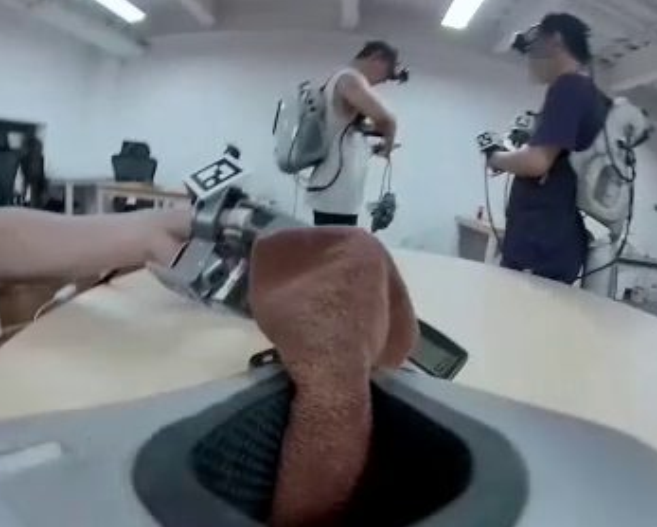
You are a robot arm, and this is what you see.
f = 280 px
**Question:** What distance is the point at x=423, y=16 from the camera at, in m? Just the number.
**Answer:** 2.50

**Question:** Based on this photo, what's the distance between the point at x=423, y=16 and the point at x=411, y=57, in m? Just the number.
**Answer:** 0.57

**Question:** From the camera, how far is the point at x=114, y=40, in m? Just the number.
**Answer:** 2.57

